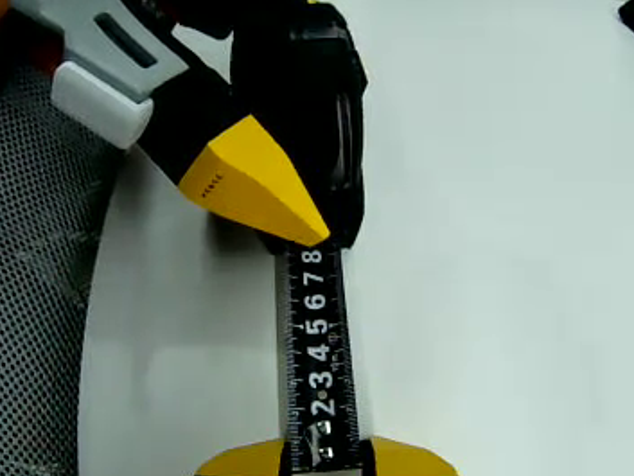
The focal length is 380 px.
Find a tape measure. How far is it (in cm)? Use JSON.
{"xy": [320, 431], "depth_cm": 10.7}
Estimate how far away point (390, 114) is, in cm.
20.7
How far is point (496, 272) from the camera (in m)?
0.15
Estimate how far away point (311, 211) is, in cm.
11.6
